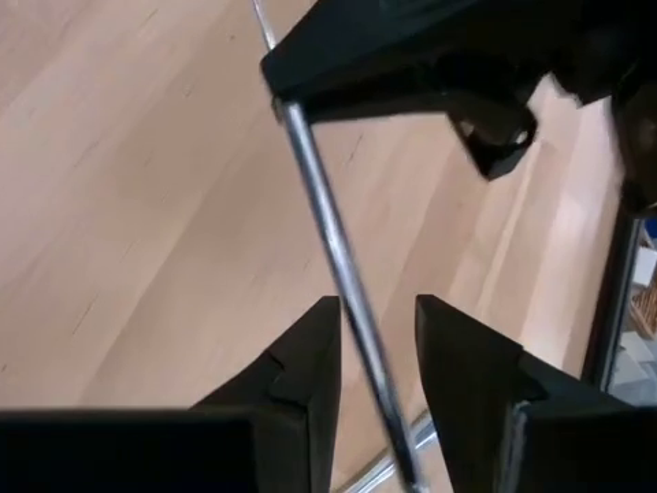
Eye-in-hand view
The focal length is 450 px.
The distance from the camera to the thin shaft seen at [334, 254] is 0.113m.
The surface at [630, 345] lies at roughly 1.594m from the camera.
Out of the surface at [567, 251] and the surface at [25, 232], the one further from the camera is the surface at [567, 251].
